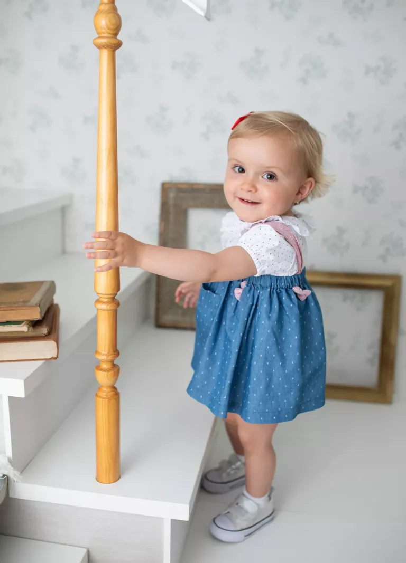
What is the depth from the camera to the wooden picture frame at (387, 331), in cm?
175.2
